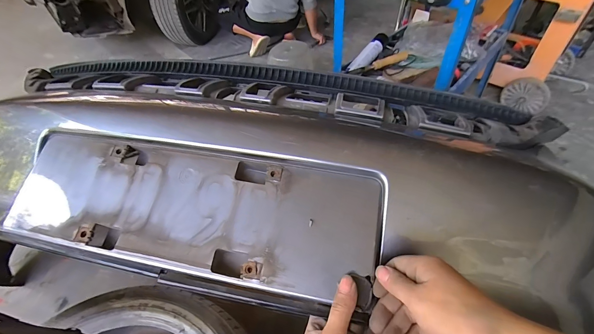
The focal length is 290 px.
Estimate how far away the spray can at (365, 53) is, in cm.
99.4
